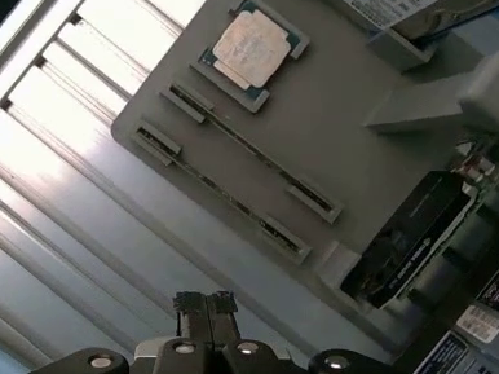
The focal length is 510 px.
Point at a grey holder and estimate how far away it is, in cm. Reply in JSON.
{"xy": [344, 117], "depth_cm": 36.0}
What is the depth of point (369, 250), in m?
0.332
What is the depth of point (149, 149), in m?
0.339
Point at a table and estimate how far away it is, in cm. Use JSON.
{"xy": [84, 130], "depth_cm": 37.1}
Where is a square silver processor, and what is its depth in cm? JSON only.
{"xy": [251, 49], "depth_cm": 34.8}
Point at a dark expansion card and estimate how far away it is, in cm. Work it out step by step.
Location: (409, 242)
Opposite edges: (358, 301), (462, 175)
Apparent size = sqrt((462 - 358)^2 + (301 - 175)^2) = 163 px
Real size ≈ 9.6 cm
Depth = focal length * real size / apparent size = 510 * 9.6 / 163 = 30.0 cm
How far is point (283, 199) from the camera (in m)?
0.360
